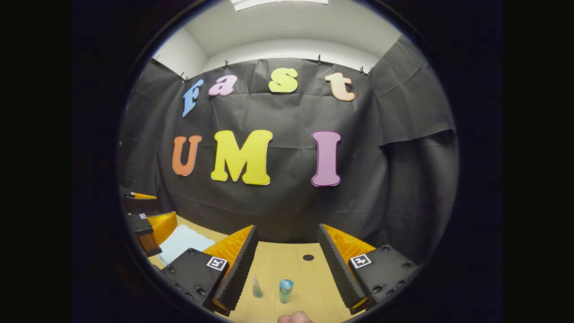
From the camera's viewpoint, the farther of the spot at pixel 321,270 and the spot at pixel 254,125 is the spot at pixel 254,125.
The spot at pixel 326,134 sits 71.3 centimetres from the camera.
The depth of the spot at pixel 389,184 is 75.0 centimetres.
From the lens, the spot at pixel 334,79 is about 71.9 centimetres away.
